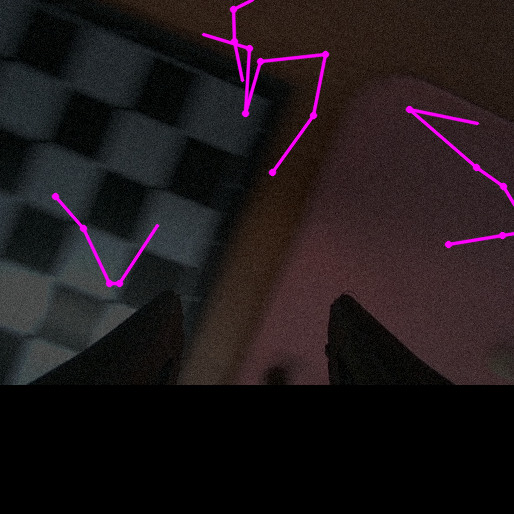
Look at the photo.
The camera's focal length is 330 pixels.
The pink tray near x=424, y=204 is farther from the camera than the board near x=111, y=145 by 3 cm.
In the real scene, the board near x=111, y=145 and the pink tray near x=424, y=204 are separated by 18 cm, point to point.
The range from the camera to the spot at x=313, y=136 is 19 cm.
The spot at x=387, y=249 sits 19 cm from the camera.
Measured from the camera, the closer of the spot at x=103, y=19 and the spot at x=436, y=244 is the spot at x=103, y=19.
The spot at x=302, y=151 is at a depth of 19 cm.
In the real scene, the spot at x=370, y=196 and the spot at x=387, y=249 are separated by 3 cm, point to point.
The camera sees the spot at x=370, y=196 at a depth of 19 cm.
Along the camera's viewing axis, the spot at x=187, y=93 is 17 cm out.
